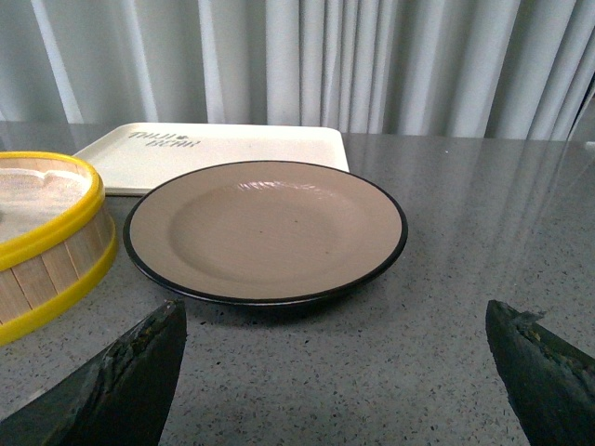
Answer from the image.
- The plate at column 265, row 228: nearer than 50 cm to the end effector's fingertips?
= Yes
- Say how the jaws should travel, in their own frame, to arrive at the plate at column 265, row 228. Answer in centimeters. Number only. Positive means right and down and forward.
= [-3.8, 10.0, 21.7]
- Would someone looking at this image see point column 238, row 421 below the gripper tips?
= Yes
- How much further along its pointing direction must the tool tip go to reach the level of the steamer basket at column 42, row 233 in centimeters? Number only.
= 12.9
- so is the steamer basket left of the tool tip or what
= Yes
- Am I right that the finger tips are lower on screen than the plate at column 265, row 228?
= Yes
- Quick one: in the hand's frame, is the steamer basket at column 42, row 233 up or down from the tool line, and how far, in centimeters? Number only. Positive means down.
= 5.3
